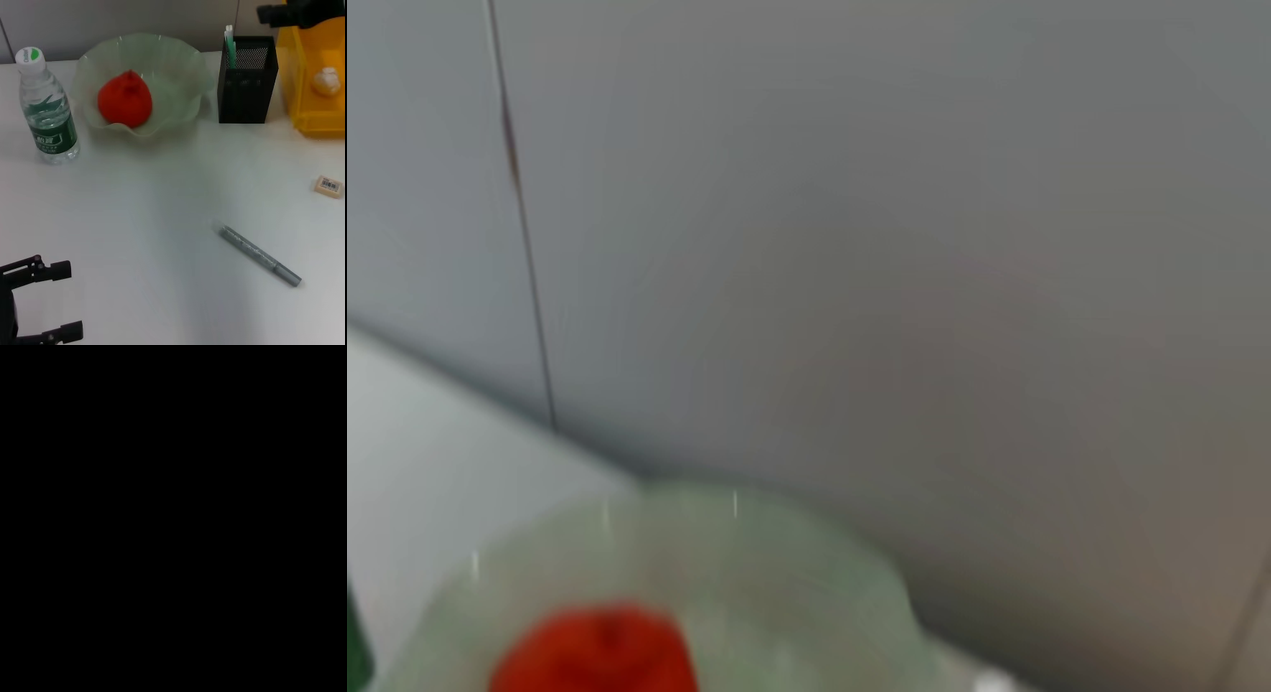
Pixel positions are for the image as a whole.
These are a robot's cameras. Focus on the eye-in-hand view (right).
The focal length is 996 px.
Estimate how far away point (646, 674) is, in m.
0.396
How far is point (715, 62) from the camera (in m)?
0.414
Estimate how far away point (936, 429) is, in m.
0.431
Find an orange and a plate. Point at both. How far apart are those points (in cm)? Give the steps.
Orange: pixel (596, 669), depth ≈ 39.1 cm
Plate: pixel (858, 598), depth ≈ 44.4 cm
Difference in the image plane ≈ 10.8 cm
Depth difference = 44.4 - 39.1 = 5.3 cm
Straight-line distance = √(difference in the image plane² + depth difference²) = √(10.8² + 5.3²) = 12.0 cm
